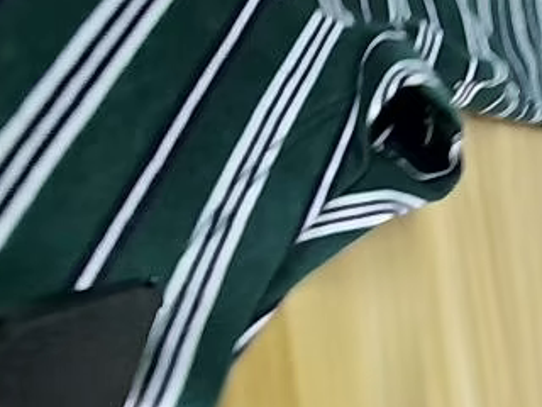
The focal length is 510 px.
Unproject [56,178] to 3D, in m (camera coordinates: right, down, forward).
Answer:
(-0.043, -0.005, 0.115)

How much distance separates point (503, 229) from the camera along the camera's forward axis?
238mm

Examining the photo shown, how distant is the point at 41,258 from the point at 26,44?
43 mm

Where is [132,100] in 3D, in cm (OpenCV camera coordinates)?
(-3.0, -2.3, 12.6)

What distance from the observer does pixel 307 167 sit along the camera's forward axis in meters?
0.141

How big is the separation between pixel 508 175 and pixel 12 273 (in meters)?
0.222

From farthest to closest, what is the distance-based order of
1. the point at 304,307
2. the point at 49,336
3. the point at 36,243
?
the point at 304,307 > the point at 36,243 > the point at 49,336

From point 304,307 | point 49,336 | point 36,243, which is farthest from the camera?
point 304,307

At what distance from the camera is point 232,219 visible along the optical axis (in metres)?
0.131

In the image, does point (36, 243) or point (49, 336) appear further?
point (36, 243)

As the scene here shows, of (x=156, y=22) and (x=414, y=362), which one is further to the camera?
(x=414, y=362)

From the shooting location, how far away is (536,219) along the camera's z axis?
0.859ft

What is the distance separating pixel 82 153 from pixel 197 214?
0.027 meters

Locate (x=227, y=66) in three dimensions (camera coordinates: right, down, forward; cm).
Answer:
(-1.0, -3.5, 13.9)

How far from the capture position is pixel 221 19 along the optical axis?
0.464 feet

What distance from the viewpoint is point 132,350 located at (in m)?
0.083

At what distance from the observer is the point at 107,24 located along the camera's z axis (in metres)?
0.126

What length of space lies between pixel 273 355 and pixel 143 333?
0.232 feet

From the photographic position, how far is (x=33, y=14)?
11.7cm

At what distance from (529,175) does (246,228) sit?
7.73 inches

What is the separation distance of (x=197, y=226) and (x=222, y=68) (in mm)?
42

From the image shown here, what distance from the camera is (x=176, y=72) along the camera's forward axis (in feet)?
0.435

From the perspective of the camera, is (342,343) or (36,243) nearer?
(36,243)
